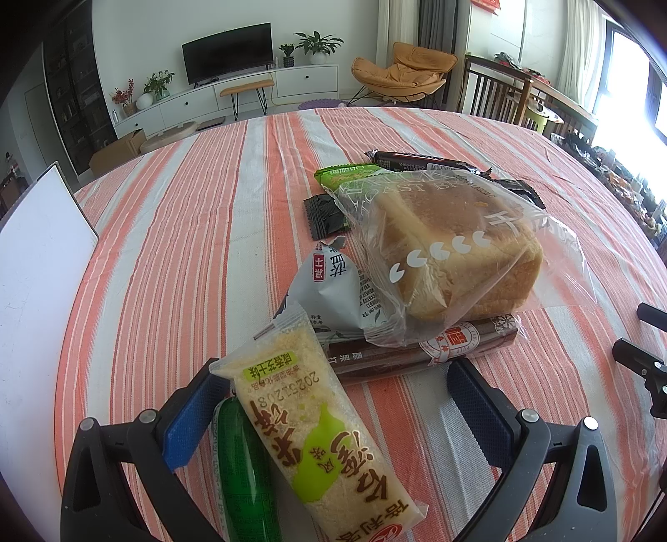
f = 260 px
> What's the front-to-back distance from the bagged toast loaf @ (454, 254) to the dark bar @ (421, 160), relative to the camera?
The dark bar @ (421, 160) is farther from the camera than the bagged toast loaf @ (454, 254) by 10.0 cm.
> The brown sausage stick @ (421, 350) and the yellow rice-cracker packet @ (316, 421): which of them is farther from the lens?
Between the brown sausage stick @ (421, 350) and the yellow rice-cracker packet @ (316, 421), the one lying at greater depth is the brown sausage stick.
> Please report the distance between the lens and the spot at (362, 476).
The spot at (362, 476) is at a depth of 6.2 cm.
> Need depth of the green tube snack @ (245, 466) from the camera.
The depth at the green tube snack @ (245, 466) is 6.9 cm.
